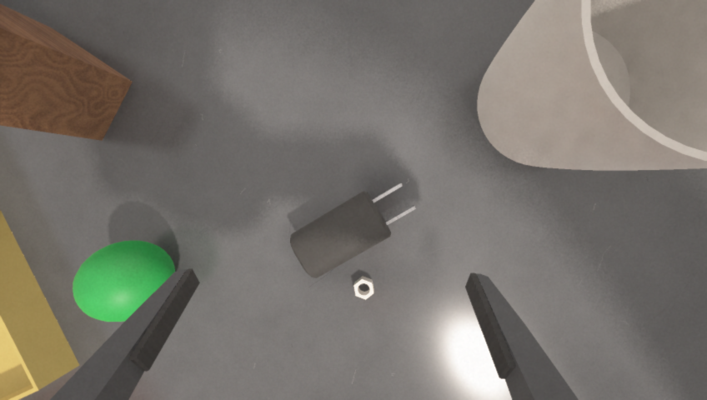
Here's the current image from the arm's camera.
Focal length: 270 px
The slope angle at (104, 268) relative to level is 37 deg.
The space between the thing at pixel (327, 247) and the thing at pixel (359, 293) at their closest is 0.5 inches.
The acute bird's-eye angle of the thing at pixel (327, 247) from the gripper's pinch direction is 31 deg.
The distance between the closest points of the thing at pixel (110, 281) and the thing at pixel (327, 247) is 2.6 inches.
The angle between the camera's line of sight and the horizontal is 83 deg.
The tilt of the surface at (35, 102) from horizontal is 90 deg.
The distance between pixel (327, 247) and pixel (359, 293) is 1.3 inches.
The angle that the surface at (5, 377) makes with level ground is 0 deg.
